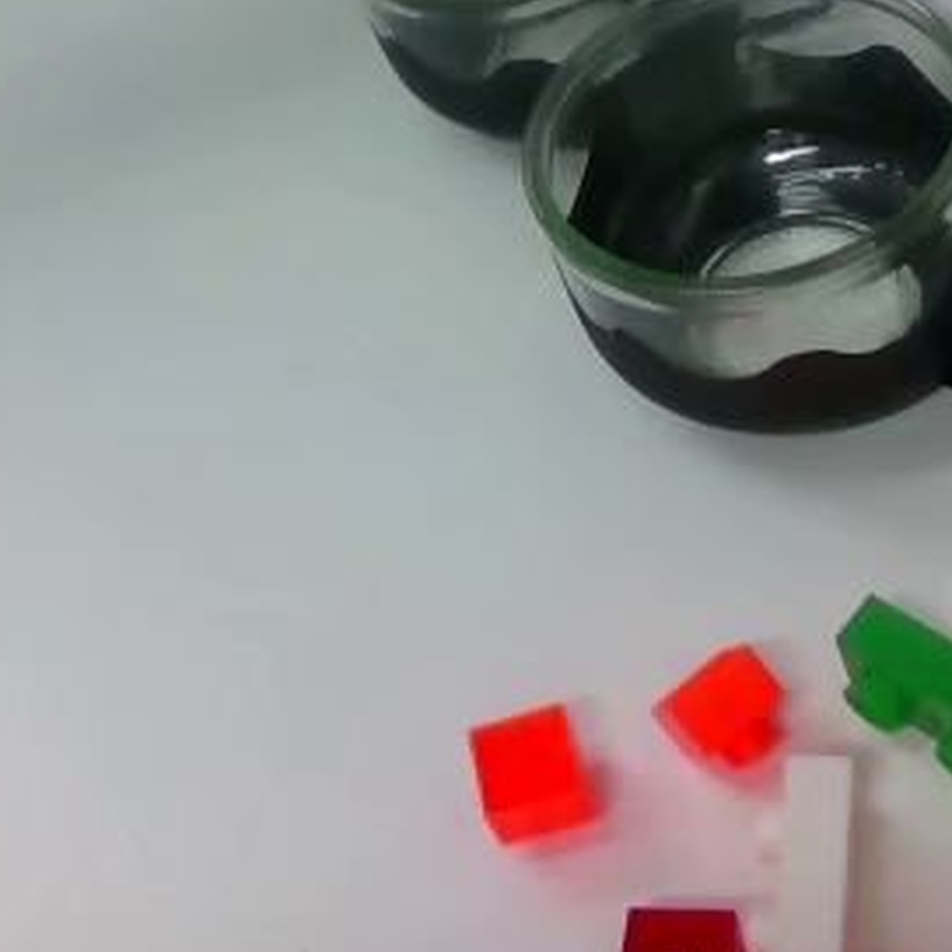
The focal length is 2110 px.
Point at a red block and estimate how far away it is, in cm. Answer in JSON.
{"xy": [533, 771], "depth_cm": 31.9}
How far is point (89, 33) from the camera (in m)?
0.50
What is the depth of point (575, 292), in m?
0.35
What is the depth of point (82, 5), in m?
0.51
